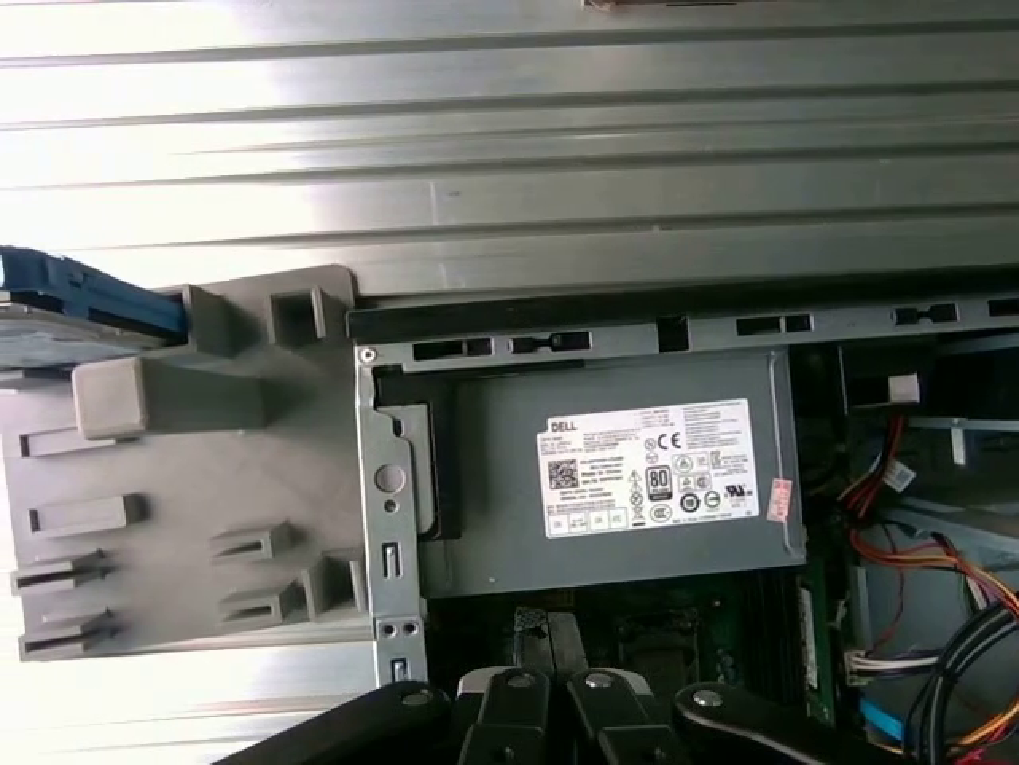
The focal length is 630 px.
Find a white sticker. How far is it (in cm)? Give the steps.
Position in the image: (663, 466)
Opposite edges: (540, 479), (754, 458)
Size in the image = √((754 - 540)² + (479 - 458)²) = 215 px
Physical size ≈ 7.7 cm
Distance = focal length × physical size / size in the image = 630 × 7.7 / 215 = 22.6 cm
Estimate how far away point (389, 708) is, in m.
0.10
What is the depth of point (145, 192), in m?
0.38
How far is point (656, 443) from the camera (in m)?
0.22
